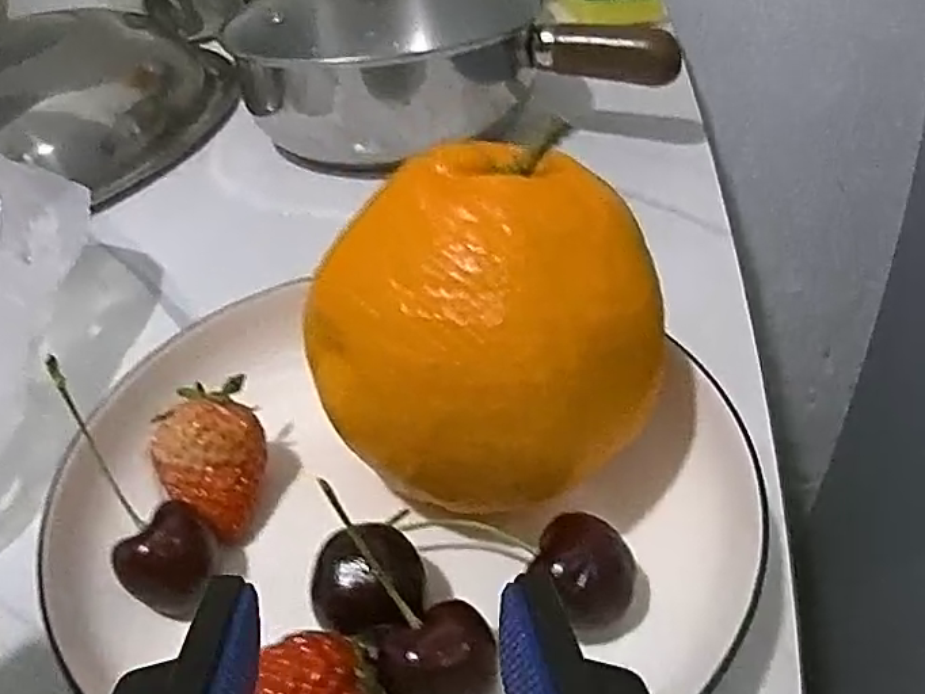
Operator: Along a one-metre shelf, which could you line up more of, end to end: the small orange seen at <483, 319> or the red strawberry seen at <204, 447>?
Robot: the red strawberry
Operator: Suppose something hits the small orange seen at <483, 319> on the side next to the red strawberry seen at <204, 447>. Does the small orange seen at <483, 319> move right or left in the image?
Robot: right
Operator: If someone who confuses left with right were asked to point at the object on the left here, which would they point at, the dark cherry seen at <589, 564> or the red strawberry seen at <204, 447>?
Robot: the dark cherry
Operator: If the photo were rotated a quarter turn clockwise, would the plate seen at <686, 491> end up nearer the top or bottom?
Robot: bottom
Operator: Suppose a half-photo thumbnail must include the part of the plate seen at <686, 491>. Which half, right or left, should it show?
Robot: right
